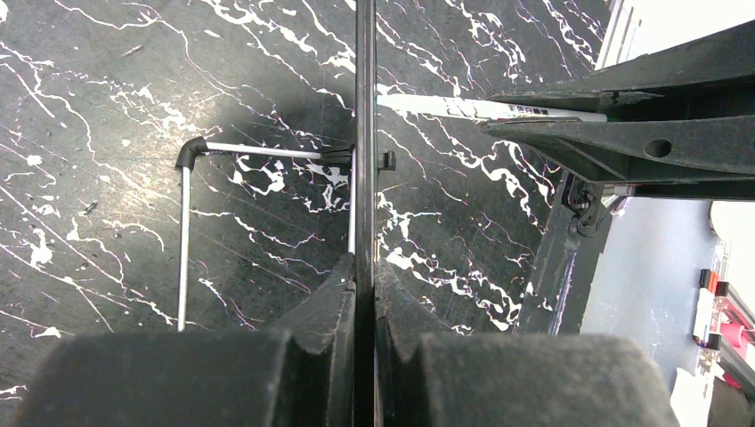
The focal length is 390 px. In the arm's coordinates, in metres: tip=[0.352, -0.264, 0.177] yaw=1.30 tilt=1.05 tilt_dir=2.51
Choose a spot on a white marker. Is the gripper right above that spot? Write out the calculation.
White marker: at (436, 106)
Spot straight below the gripper: (250, 252)
Error right in the image ≈ 0.056 m
Error up in the image ≈ 0.080 m
Image right, in the arm's axes = (cos(yaw), sin(yaw)) = (cos(1.30), sin(1.30)) = (0.267, 0.964)
Image up, in the arm's axes = (-sin(yaw), cos(yaw)) = (-0.964, 0.267)
Move = error right × image right + error up × image up = 0.056 × (0.267, 0.964) + 0.080 × (-0.964, 0.267) = (-0.062, 0.075) m
New position = tip + move = (0.352, -0.264) + (-0.062, 0.075) = (0.290, -0.189) m
Distance to move = √((-0.062)² + 0.075²) = 0.097 m
Lined up (within 0.02 m)? 0.097 ≥ 0.02, so no
